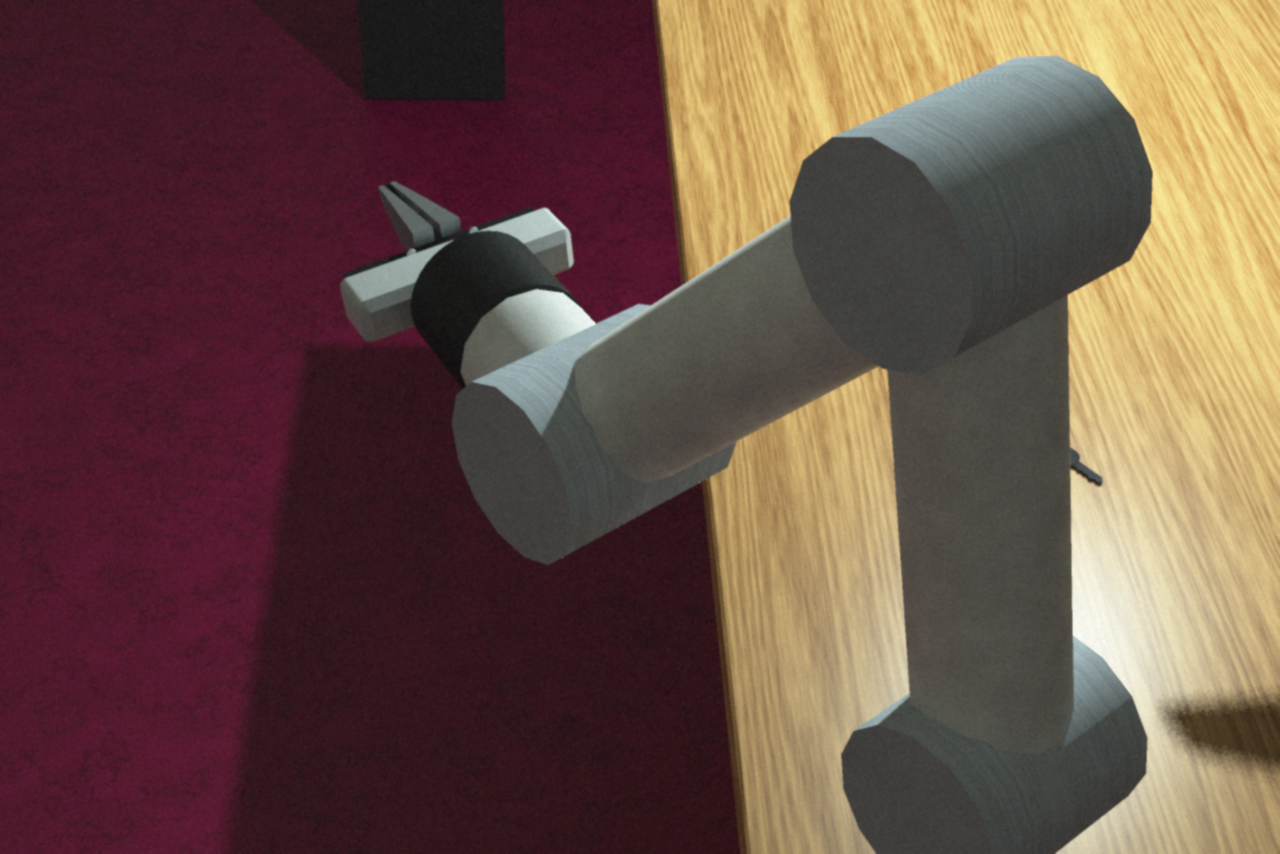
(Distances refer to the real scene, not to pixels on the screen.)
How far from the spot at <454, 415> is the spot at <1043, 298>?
~28.5 cm
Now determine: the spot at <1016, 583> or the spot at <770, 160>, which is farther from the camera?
the spot at <770, 160>
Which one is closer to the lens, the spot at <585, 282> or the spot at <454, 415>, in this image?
the spot at <454, 415>
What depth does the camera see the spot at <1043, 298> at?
~61.8 cm
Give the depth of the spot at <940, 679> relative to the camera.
~70.3 cm
